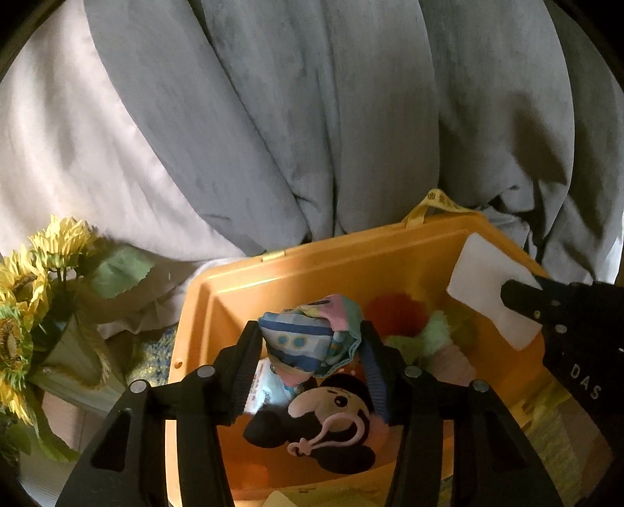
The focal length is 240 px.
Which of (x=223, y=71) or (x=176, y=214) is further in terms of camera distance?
(x=176, y=214)

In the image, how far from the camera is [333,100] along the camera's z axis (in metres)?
0.185

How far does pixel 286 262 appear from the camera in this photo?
0.201 metres

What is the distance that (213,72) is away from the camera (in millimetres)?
137

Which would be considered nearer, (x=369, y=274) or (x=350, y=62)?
(x=350, y=62)

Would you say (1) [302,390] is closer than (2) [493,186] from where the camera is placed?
Yes

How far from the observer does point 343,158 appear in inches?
8.45

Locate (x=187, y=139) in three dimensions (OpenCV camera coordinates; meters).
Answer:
(-0.111, -0.115, 0.177)

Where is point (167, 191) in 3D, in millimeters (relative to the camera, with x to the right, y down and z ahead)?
(-192, -101, 277)

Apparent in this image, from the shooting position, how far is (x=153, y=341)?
288mm

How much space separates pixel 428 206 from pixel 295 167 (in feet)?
0.443

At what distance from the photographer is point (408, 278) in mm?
231

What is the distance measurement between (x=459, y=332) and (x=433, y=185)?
0.170 metres

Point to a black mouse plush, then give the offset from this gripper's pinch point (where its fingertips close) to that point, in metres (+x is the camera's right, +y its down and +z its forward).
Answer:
(327,426), offset (0.012, 0.064, -0.006)

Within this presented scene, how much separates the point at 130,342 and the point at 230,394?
0.403 meters

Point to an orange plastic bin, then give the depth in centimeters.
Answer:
(327,265), 20.6 centimeters

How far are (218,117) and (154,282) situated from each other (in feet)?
0.928

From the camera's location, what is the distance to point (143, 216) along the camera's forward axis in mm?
251

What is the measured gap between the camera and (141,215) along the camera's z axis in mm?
249
